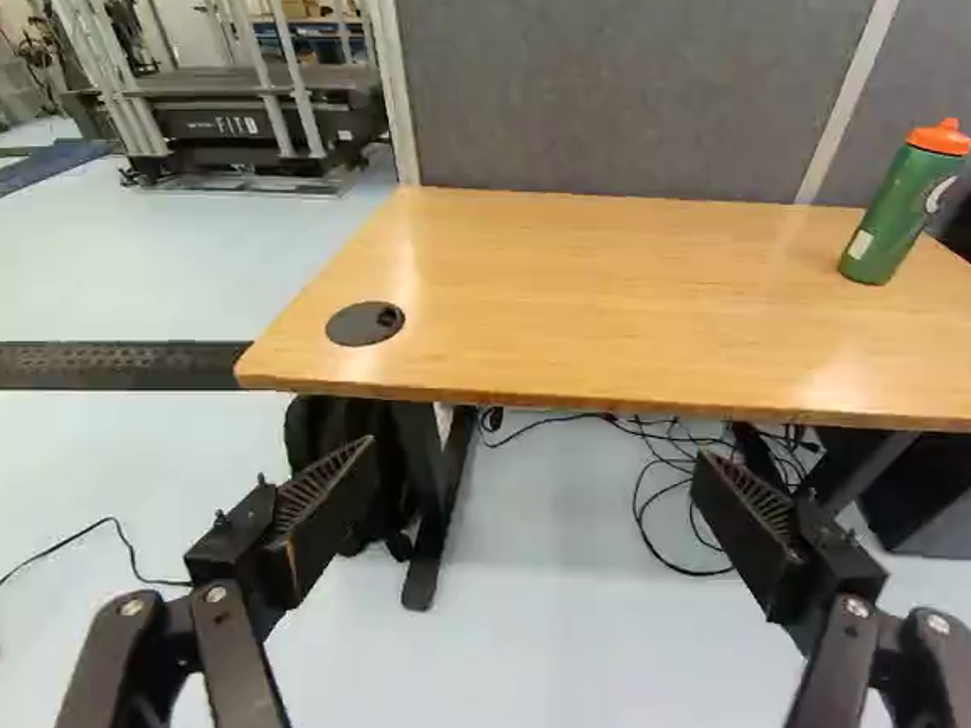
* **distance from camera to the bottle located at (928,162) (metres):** 0.48
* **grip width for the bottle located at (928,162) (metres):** 0.07
